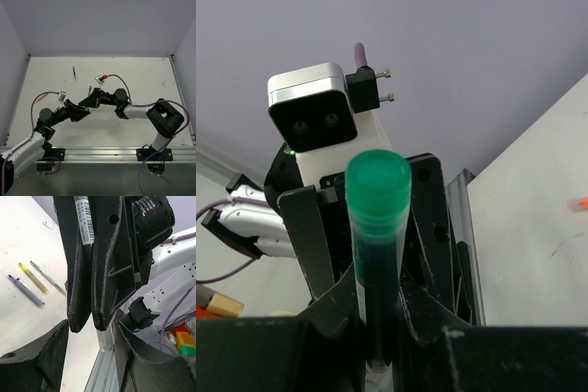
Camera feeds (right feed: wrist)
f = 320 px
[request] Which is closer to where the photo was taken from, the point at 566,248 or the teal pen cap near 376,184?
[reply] teal pen cap near 376,184
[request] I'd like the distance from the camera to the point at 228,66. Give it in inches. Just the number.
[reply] 22.8
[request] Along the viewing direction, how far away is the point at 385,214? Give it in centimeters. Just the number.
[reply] 5.7
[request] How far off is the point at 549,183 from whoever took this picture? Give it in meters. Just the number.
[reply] 0.445
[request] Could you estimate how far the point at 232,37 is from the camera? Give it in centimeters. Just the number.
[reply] 54.9
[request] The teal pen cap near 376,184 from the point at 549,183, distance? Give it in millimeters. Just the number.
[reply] 447
